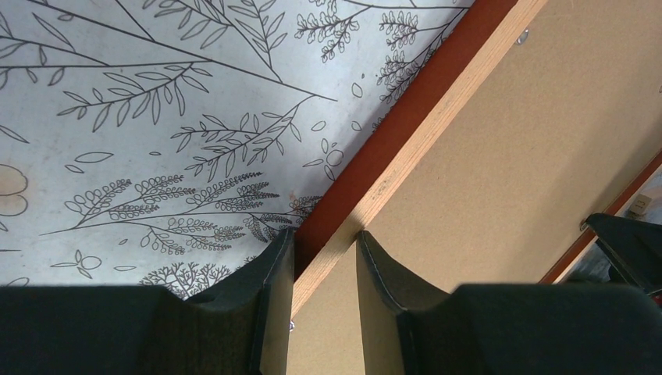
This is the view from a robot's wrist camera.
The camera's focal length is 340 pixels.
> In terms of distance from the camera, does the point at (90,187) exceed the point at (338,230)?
Nope.
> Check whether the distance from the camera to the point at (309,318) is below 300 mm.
Yep.
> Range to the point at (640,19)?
199 mm.
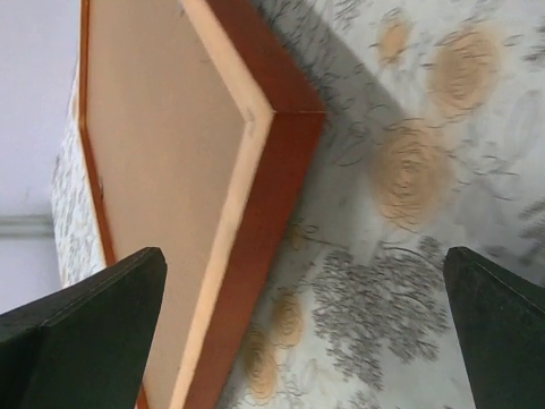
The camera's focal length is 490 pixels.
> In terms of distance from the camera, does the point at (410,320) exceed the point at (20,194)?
Nope.
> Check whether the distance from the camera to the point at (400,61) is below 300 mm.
Yep.
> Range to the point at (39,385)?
82 mm.
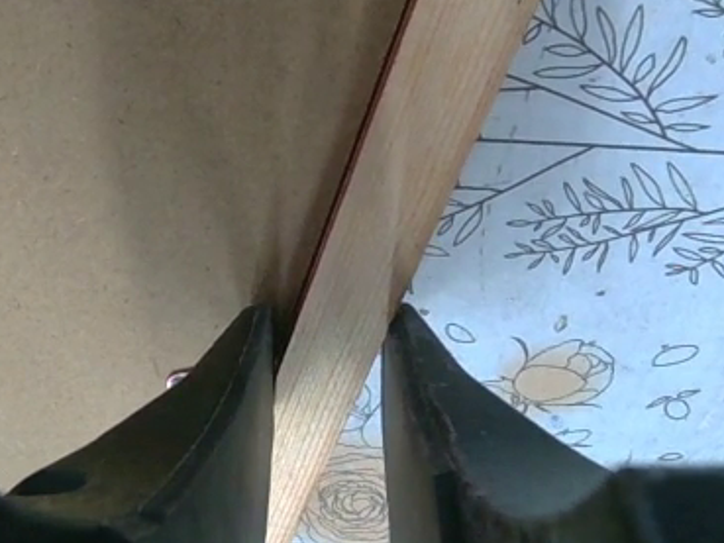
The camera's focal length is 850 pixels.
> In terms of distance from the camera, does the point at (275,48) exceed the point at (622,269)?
Nope.
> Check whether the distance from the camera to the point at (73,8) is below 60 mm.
Nope.
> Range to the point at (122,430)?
90 mm.
